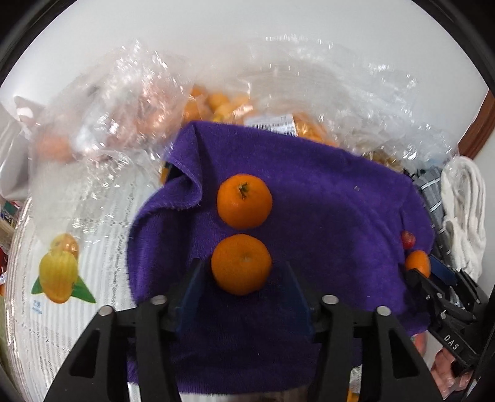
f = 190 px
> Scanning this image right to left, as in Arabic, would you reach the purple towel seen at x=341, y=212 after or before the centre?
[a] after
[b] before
b
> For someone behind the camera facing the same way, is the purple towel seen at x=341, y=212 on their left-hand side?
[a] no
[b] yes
a
